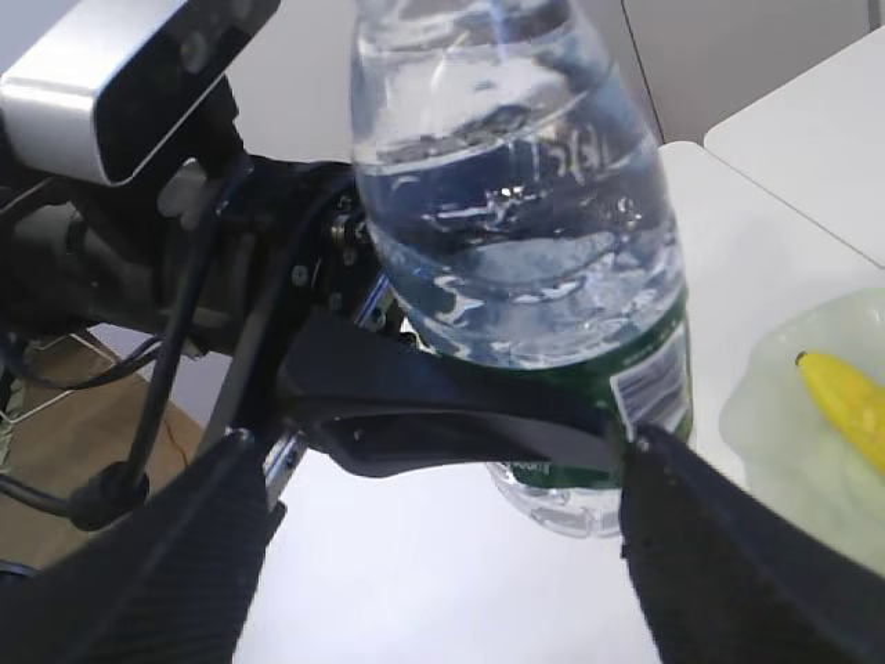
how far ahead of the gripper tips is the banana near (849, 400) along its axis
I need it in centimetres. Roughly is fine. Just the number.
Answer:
25
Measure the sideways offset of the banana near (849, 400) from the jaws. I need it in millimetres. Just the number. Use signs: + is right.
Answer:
252
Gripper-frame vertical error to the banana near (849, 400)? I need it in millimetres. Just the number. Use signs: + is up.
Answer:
-150
